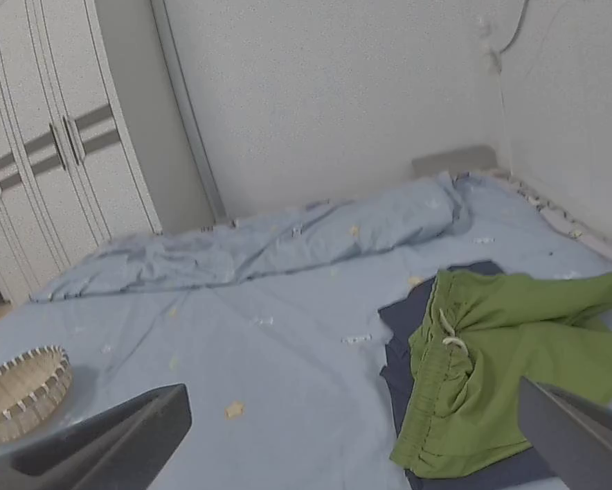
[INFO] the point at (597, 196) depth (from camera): 0.6 m.
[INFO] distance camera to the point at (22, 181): 1.7 m.
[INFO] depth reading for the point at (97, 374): 0.7 m.
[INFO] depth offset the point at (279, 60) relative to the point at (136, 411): 1.7 m.
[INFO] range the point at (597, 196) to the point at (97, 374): 1.1 m.
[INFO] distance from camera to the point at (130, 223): 1.7 m.
